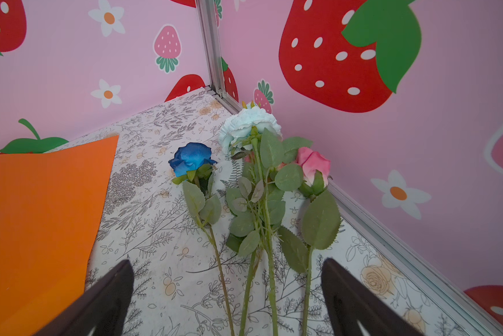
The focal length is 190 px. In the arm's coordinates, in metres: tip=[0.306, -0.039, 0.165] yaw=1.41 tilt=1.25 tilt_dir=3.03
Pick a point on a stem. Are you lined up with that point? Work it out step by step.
Stem: at (252, 257)
Spot straight below the gripper: (244, 319)
Offset right in the image ≈ 0.014 m
Offset up in the image ≈ 0.054 m
Image right, in the arm's axes = (cos(yaw), sin(yaw)) = (cos(1.41), sin(1.41)) = (0.160, 0.987)
Image up, in the arm's axes = (-sin(yaw), cos(yaw)) = (-0.987, 0.160)
Move = offset right · image right + offset up · image up = 0.014 · (0.160, 0.987) + 0.054 · (-0.987, 0.160) = (-0.051, 0.022) m
Goal = tip + move = (0.306, -0.039) + (-0.051, 0.022) = (0.255, -0.017) m
Length of the move = √((-0.051)² + 0.022²) = 0.056 m
Lined up (within 0.02 m)? 0.056 ≥ 0.02, so no
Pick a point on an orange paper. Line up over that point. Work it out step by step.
Orange paper: at (28, 211)
Spot straight below the gripper: (244, 319)
Offset right in the image ≈ -0.355 m
Offset up in the image ≈ 0.145 m
Image right, in the arm's axes = (cos(yaw), sin(yaw)) = (cos(1.41), sin(1.41)) = (0.160, 0.987)
Image up, in the arm's axes = (-sin(yaw), cos(yaw)) = (-0.987, 0.160)
Move = offset right · image right + offset up · image up = -0.355 · (0.160, 0.987) + 0.145 · (-0.987, 0.160) = (-0.200, -0.327) m
Goal = tip + move = (0.306, -0.039) + (-0.200, -0.327) = (0.106, -0.366) m
Length of the move = √((-0.200)² + (-0.327)²) = 0.383 m
Lined up already (within 0.02 m)? 0.383 ≥ 0.02, so no
